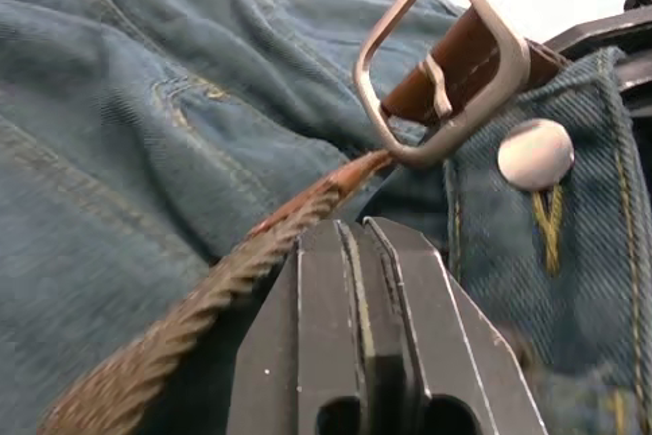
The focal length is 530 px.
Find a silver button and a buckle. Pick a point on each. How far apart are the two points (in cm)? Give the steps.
Silver button: at (536, 152), depth ≈ 10.8 cm
Buckle: at (512, 73), depth ≈ 10.0 cm
Gap in the image plane ≈ 1.6 cm
Depth gap = 10.8 - 10.0 = 0.8 cm
Total distance = √(gap in the image plane² + depth gap²) = √(1.6² + 0.8²) = 1.8 cm
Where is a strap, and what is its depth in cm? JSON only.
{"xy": [465, 42], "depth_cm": 10.7}
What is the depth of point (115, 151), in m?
0.159
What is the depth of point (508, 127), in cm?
11.6
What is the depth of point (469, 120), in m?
0.105
